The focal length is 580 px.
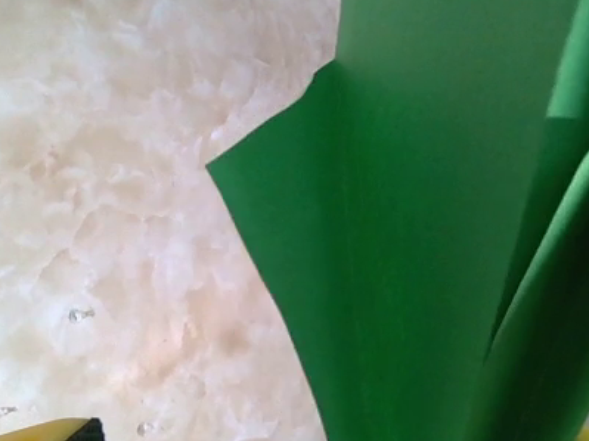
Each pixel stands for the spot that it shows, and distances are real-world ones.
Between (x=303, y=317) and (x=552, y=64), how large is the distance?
0.062 metres

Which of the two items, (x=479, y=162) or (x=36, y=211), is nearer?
(x=479, y=162)

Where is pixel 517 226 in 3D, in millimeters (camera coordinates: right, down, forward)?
(28, 1, 73)

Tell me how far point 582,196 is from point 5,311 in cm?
23.2

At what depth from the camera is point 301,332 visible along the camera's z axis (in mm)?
108

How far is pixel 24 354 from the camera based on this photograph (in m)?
0.245

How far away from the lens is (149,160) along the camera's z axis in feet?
1.052

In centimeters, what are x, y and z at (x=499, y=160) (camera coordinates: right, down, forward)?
(2.7, -0.8, 7.6)

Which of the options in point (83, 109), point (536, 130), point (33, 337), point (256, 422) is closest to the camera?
point (536, 130)

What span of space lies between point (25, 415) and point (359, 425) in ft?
0.626

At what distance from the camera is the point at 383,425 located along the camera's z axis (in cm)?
10.0

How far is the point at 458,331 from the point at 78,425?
0.058 metres

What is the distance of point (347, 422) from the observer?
0.104m

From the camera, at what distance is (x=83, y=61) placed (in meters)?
0.288

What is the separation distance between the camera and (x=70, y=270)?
26.9 cm

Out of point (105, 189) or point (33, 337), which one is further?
point (105, 189)

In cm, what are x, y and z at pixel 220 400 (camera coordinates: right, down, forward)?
(-4.5, 11.0, 35.2)

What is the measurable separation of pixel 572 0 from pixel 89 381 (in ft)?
0.859

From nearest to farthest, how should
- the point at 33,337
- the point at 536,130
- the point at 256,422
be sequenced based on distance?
the point at 536,130 < the point at 33,337 < the point at 256,422

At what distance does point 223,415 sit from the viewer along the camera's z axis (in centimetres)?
35.1

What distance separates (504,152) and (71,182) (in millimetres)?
239

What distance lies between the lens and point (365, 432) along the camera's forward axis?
0.103m

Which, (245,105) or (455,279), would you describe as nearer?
(455,279)
